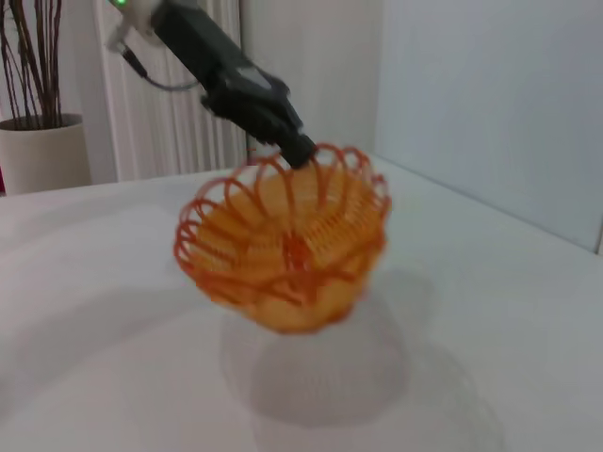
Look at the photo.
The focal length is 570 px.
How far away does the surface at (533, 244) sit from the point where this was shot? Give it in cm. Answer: about 57.4 centimetres
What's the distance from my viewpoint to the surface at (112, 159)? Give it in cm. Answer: about 176.2 centimetres
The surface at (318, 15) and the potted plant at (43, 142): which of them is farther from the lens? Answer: the potted plant at (43, 142)
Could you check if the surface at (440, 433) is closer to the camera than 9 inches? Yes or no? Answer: no
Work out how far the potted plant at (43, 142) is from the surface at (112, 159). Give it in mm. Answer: about 312 millimetres
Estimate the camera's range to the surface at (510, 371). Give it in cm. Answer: about 38.3 centimetres
